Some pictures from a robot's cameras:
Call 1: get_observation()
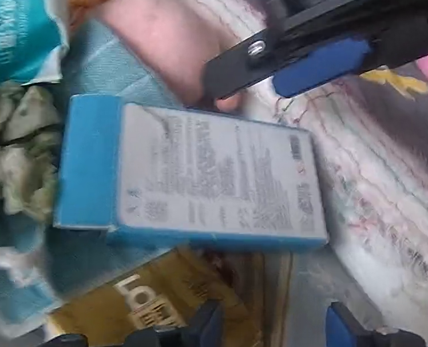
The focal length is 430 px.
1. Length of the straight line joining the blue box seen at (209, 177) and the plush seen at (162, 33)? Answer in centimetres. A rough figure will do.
Approx. 10 cm
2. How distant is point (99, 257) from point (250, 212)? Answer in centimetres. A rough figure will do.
Approx. 8 cm
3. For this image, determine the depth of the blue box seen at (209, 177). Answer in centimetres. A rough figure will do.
Approx. 22 cm
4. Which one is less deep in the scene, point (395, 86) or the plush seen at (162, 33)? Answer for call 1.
The plush seen at (162, 33)
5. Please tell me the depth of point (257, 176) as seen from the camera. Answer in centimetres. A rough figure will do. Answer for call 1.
Approx. 23 cm
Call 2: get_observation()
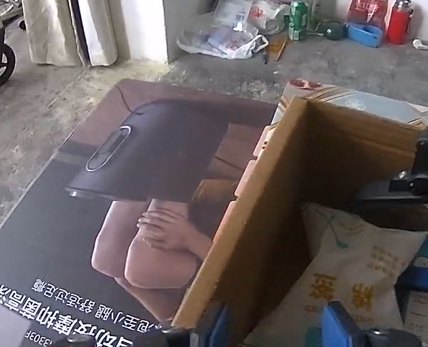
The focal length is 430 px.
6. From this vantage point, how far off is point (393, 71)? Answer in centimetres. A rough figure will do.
Approx. 138 cm
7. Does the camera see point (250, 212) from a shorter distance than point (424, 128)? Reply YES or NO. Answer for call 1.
YES
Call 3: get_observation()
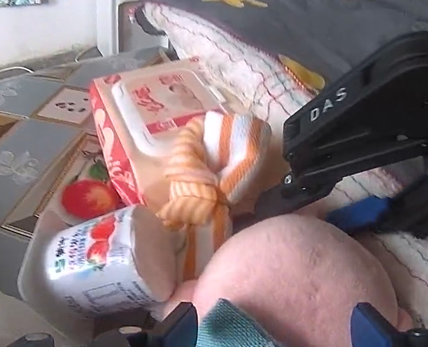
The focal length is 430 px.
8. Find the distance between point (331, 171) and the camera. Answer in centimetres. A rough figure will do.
Approx. 17 cm
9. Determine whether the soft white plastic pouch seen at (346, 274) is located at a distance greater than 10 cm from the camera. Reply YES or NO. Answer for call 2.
YES
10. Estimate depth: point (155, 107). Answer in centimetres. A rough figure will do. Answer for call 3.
Approx. 31 cm
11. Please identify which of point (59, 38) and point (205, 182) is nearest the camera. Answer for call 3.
Point (205, 182)
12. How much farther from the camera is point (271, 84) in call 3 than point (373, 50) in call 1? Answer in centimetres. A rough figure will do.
12 cm
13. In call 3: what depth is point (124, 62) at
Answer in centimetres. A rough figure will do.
Approx. 49 cm
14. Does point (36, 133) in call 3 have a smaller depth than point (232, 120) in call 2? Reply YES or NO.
YES
